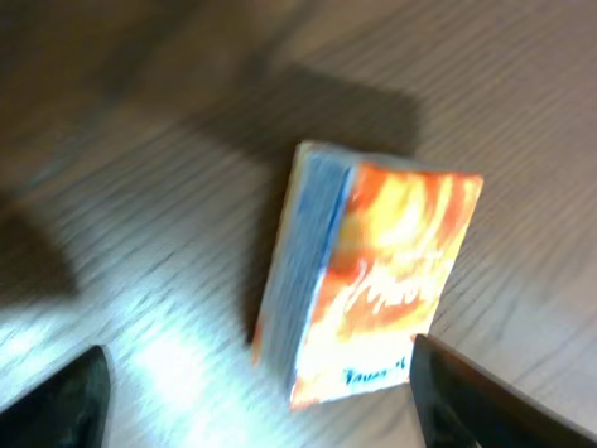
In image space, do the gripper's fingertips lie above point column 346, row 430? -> Yes.
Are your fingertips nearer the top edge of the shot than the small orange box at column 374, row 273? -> No.
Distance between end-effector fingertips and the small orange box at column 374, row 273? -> Roughly 4.2 cm.
